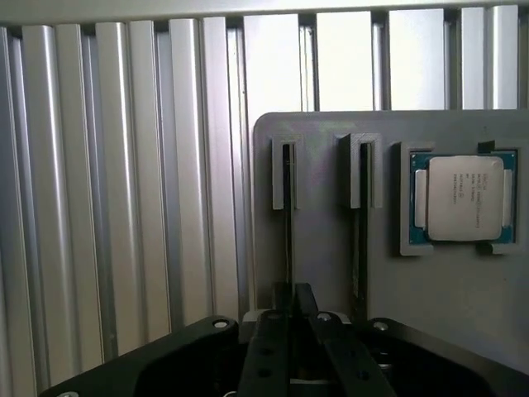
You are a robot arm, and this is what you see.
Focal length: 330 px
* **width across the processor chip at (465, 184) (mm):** 38
